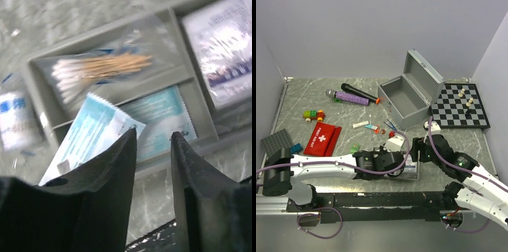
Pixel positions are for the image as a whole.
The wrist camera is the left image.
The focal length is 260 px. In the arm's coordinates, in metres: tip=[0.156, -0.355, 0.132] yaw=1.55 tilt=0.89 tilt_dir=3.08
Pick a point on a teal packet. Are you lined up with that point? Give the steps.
Teal packet: pixel (158, 114)
Going straight down, the gripper lands at: (154, 123)
Error right in the picture ≈ 0.005 m
Error up in the picture ≈ 0.009 m
Picture right, in the arm's axes = (cos(yaw), sin(yaw)) = (cos(1.55), sin(1.55)) = (0.021, 1.000)
Picture up, in the arm's axes = (-sin(yaw), cos(yaw)) = (-1.000, 0.021)
Move = error right × picture right + error up × picture up = 0.005 × (0.021, 1.000) + 0.009 × (-1.000, 0.021) = (-0.009, 0.005) m
Goal = tip + move = (0.156, -0.355) + (-0.009, 0.005) = (0.147, -0.350) m
Length of the move = √((-0.009)² + 0.005²) = 0.010 m
Lined up (within 0.02 m)? 0.010 < 0.02, so yes
